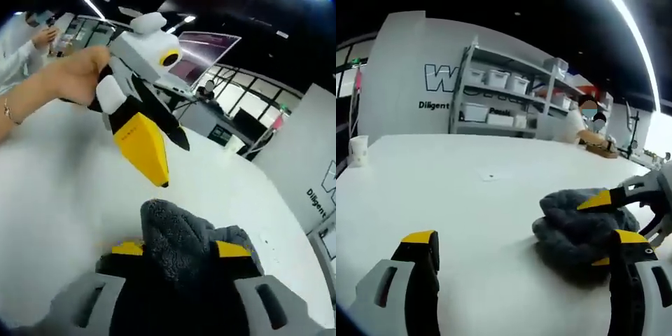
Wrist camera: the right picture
| the folded dark grey fluffy towel at (580,225) z distance from camera | 6.1 inches |
| point (493,161) or the white table at (458,203) farther away | Point (493,161) |
| depth to point (491,271) | 5.9 inches |
| measured depth of point (458,69) | 81.5 inches |
| more distant: point (524,162) or point (601,186) | Point (524,162) |
| range to point (493,144) | 31.1 inches |
| range the folded dark grey fluffy towel at (580,225) to the white table at (458,203) | 8.5 inches |
| point (421,142) z distance from camera | 24.7 inches |
